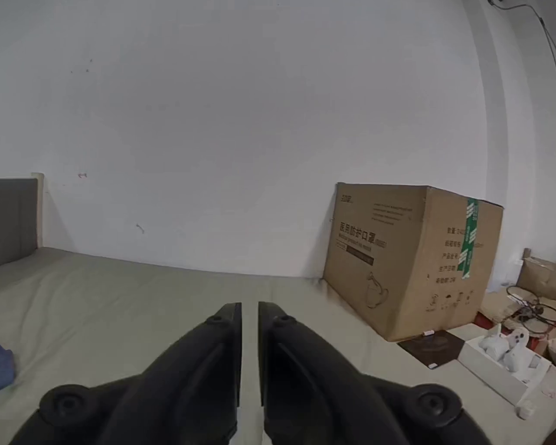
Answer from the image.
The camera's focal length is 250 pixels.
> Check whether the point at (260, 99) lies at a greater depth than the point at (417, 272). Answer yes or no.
Yes.
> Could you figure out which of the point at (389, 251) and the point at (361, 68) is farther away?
The point at (361, 68).
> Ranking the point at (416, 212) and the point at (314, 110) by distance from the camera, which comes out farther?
The point at (314, 110).
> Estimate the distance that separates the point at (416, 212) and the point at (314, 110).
Approximately 28 in.
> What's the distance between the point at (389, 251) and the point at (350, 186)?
Approximately 16 in.
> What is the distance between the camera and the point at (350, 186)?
Approximately 43 in.
